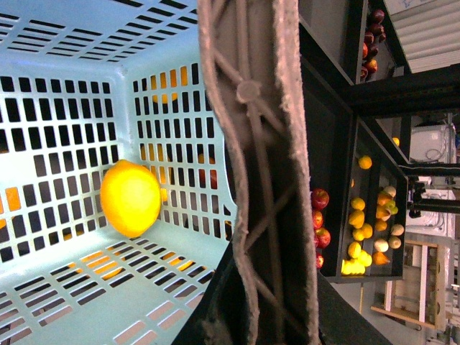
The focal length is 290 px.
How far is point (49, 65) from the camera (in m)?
0.270
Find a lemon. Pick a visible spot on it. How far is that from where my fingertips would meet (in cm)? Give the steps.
Where the fingertips would meet: at (258, 228), depth ≈ 10.2 cm
Lemon: at (130, 199), depth ≈ 30.1 cm
Forward = object depth − fingertip depth = 30.1 − 10.2 = 19.9 cm
Right of the fingertips ≈ -11.5 cm
Down from the fingertips ≈ 0.6 cm
Distance = √(forward² + right² + down²) = √(19.9² + (-11.5)² + 0.6²) = 23.0 cm
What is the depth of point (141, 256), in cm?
31.2
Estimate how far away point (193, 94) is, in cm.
27.5
